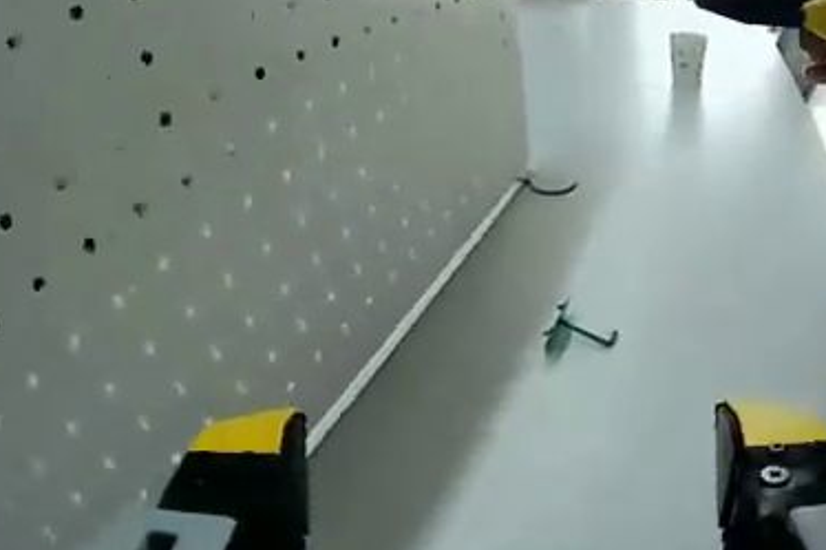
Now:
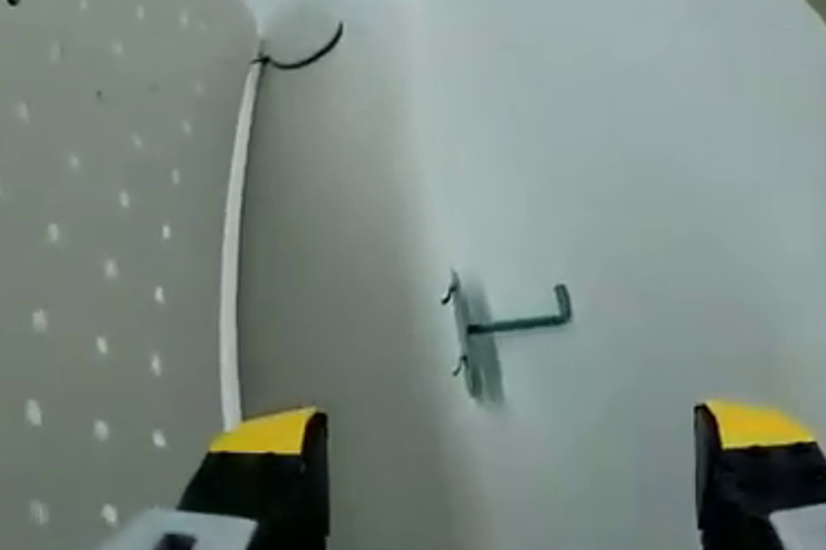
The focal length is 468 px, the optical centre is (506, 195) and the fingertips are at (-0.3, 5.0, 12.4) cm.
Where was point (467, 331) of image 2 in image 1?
[560, 322]
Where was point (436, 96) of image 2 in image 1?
[611, 237]
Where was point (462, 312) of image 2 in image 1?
[562, 316]
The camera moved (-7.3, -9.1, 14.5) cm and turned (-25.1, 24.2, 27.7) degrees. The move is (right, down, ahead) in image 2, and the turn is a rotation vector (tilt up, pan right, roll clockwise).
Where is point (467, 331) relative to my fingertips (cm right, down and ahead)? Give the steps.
Same point in image 1: (560, 322)
Lens distortion: small
Corrected for the turn = (560, 322) rotated by (25.1, -24.2, -27.7) degrees = (367, 128)
Parallax in y = 128 - 331 = -203 px
Pixels from centre = 128 - 195 = -67 px
Depth = (focal length * move down - pixels from centre * move ahead) / parallax = (468 * (-9.1) - (-67) * 14.5) / (-203) = (-4258.8 - (-971.5)) / (-203) = -3287.3 / (-203) = 16.2 cm
Right of the camera ≈ -1.4 cm
Down from the camera ≈ 4.9 cm
Offset = (right, down, depth) - fingertips = (-1.4, 4.9, 16.2) - (-0.3, 5.0, 12.4) = (-1.1, -0.1, 3.8) cm
If I closed now, would that point be between the fingertips? no
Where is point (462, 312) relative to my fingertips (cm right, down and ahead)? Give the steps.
Same point in image 1: (562, 316)
Lens distortion: small
Corrected for the turn = (562, 316) rotated by (25.1, -24.2, -27.7) degrees = (366, 121)
Parallax in y = 121 - 312 = -191 px
Pixels from centre = 121 - 195 = -74 px
Depth = (focal length * move down - pixels from centre * move ahead) / parallax = (468 * (-9.1) - (-74) * 14.5) / (-191) = (-4258.8 - (-1073)) / (-191) = -3185.8 / (-191) = 16.7 cm
Right of the camera = (x - centre x) * depth / focal length = (462 - 506) * 16.7 / 468 = -1.6 cm
Down from the camera = (y - centre y) * depth / focal length = (312 - 195) * 16.7 / 468 = 4.2 cm
Offset = (right, down, depth) - fingertips = (-1.6, 4.2, 16.7) - (-0.3, 5.0, 12.4) = (-1.3, -0.8, 4.3) cm
If I closed now, would that point be between the fingertips? no
